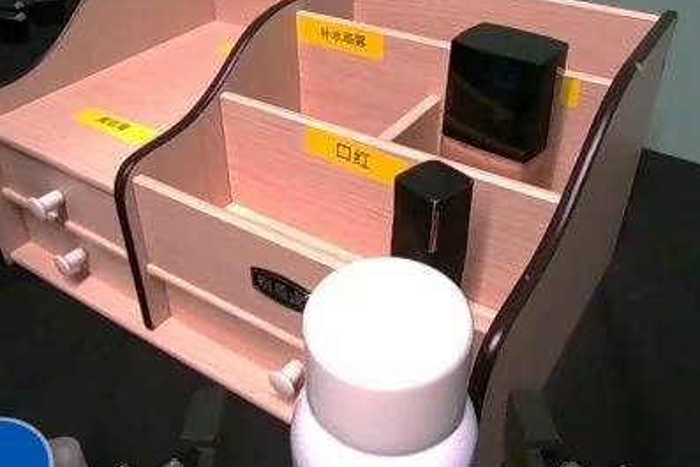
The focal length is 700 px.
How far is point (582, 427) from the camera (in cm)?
28.6
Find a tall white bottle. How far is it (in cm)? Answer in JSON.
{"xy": [383, 422], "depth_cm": 13.6}
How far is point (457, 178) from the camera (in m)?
0.22
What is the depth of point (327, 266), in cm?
23.8
